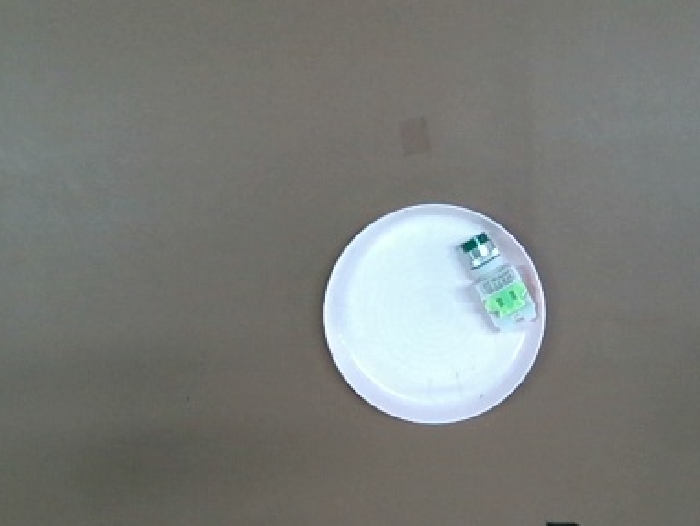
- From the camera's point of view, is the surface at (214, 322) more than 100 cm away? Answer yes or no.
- No.
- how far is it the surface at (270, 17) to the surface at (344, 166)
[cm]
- Approx. 13.8 cm.
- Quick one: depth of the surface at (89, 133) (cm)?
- Approx. 61.7 cm.
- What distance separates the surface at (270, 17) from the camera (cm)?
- Approx. 60.0 cm.
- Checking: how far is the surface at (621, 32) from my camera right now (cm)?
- Approx. 57.8 cm.
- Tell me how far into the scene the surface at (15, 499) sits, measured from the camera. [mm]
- Approx. 640 mm.
